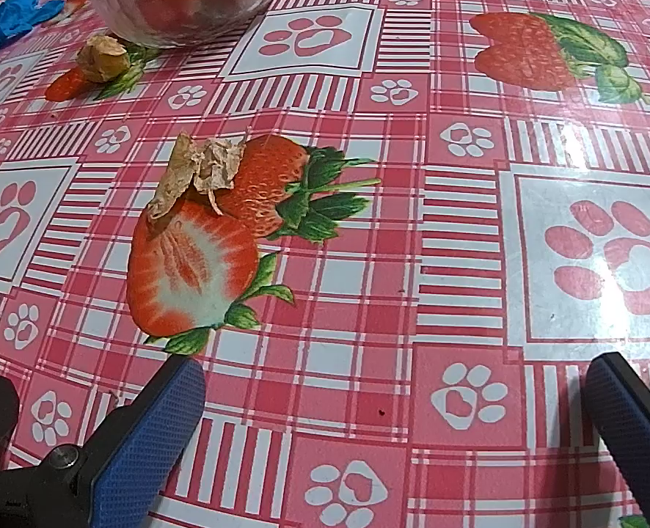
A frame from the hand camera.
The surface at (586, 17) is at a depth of 20 cm.
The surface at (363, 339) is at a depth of 12 cm.
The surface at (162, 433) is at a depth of 9 cm.
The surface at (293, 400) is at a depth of 12 cm.
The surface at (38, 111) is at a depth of 22 cm.
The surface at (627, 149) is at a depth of 14 cm.
